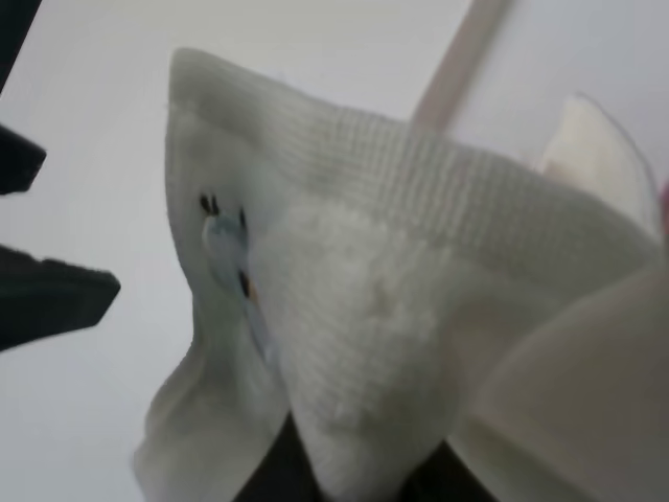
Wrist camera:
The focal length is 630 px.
Input: So how far away from us is the point at (557, 32) in this picture?
Output: 9.6 inches.
Input: The point at (646, 86) — depth?
Output: 8.8 inches.
Input: Does the point at (69, 27) appear deeper in the image than the point at (36, 465)? Reply YES or NO.
Output: YES.
Input: what is distance between the point at (5, 214) and the point at (646, 86)
Output: 15.5 inches.
Input: Find which of the point at (5, 214) and the point at (150, 49) lies farther from the camera.
Output: The point at (5, 214).
Input: Need depth of the point at (44, 90) from the camera.
Output: 17.1 inches.
Input: dist the point at (69, 27) to the point at (44, 90)?
Output: 1.8 inches.
Input: Please estimate how far the point at (557, 32) lies from the point at (150, 49).
Output: 9.1 inches.
